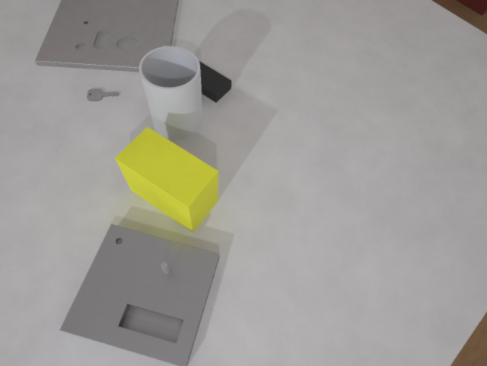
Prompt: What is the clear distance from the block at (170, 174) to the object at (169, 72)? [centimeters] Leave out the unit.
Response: 4.2

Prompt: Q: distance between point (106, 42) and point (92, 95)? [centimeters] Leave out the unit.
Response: 12.0

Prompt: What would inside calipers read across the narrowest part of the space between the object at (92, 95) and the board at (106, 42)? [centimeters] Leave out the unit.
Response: 4.5

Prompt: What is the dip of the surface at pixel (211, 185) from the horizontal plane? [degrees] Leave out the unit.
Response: 89

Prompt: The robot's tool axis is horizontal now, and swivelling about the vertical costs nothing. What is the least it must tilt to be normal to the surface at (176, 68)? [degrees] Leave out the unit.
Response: 0

